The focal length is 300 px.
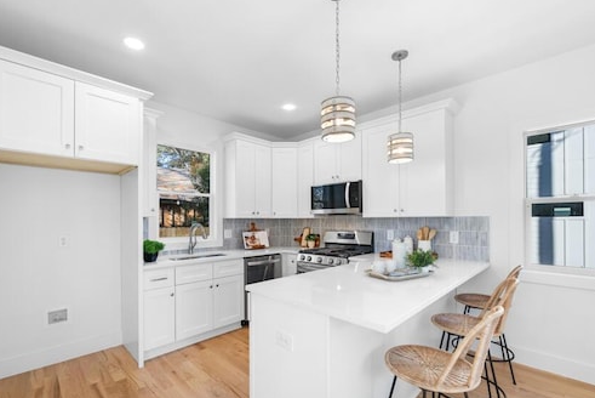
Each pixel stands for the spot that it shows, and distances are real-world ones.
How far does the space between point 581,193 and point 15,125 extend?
451 cm

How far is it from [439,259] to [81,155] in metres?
3.47

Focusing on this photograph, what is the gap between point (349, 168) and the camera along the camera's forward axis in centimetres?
380

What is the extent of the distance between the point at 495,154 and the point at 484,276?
1199 mm

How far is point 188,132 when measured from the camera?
387 cm

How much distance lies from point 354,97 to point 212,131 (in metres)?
1.91

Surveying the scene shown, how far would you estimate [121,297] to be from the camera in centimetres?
308

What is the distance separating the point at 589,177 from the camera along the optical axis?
2.65 meters

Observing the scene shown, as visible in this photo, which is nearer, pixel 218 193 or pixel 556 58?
pixel 556 58

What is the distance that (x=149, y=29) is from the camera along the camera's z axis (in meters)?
2.28

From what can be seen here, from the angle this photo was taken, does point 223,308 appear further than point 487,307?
Yes

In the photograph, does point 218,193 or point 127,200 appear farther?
point 218,193

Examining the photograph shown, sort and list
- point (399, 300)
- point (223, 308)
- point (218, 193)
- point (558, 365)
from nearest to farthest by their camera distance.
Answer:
point (399, 300) → point (558, 365) → point (223, 308) → point (218, 193)

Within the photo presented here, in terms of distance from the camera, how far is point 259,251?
12.9 ft

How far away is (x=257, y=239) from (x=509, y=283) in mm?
3027

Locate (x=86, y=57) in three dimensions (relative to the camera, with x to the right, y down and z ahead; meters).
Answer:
(-1.81, -1.20, 2.64)

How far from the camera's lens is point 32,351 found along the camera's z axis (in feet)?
8.34

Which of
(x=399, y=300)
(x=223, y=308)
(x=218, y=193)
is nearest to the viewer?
(x=399, y=300)

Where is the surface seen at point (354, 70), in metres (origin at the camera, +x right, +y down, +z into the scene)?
(0.53, -1.20, 2.94)

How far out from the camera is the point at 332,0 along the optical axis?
1.98m

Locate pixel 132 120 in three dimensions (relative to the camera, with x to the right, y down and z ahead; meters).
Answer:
(-1.48, -0.69, 2.74)

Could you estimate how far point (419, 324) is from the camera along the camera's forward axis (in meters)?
2.31

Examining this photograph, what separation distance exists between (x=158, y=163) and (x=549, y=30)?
3.86m
